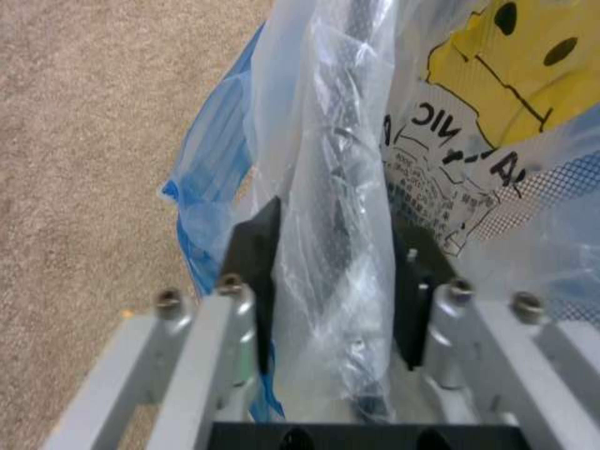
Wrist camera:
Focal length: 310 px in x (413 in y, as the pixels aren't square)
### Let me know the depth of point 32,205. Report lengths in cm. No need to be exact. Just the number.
32

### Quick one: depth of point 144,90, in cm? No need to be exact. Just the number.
36

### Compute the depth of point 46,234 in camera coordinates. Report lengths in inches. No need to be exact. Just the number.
12

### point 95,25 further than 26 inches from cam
No

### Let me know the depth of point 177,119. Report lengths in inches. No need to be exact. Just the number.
15

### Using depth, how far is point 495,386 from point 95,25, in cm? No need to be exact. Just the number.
46

